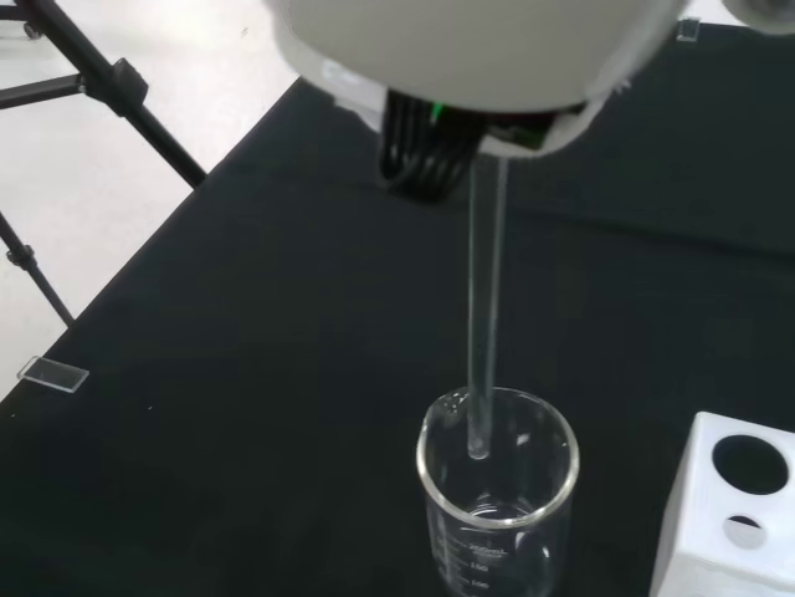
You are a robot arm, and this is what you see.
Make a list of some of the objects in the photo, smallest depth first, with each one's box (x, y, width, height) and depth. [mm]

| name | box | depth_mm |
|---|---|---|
| glass beaker | [416, 388, 163, 209] | 302 |
| white rack with holes | [651, 413, 144, 184] | 302 |
| black tripod | [0, 0, 206, 326] | 622 |

